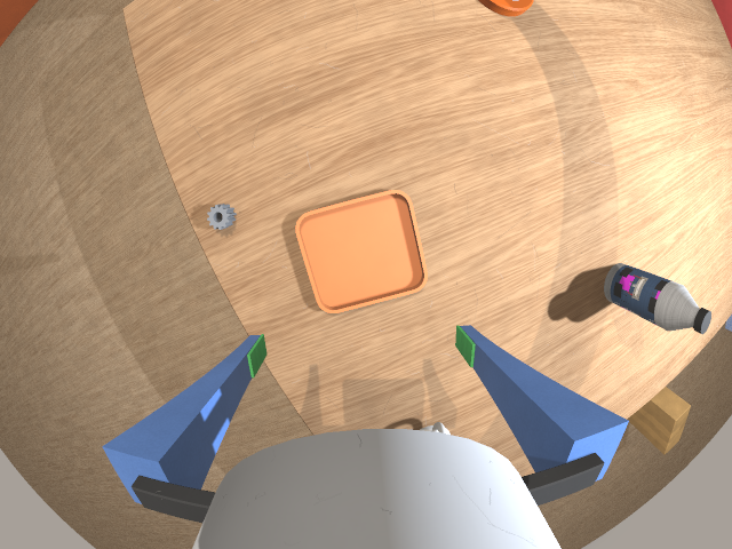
camera range to the bottle at (654, 299) (millimeters) = 285
gap fingertips the tray at (363, 251) (millimeters) = 189
end effector lateral offset to the gear at (216, 216) (millimeters; positive means left) = +155
the surface at (224, 25) from gripper fingertips (millimeters) = 387
hand-cam up/down offset from the gripper axis to the gear at (216, 216) (millimeters; positive means up) = +68
claw alignment to the surface at (312, 42) (millimeters; count left and up as positive) = (+51, +267)
lateral and vertical fingertip move to the surface at (496, 444) (millimeters; positive means left and up) = (-231, -301)
jaw tips to the gear at (216, 216) forward along the gripper's pointing direction (millimeters) = 170
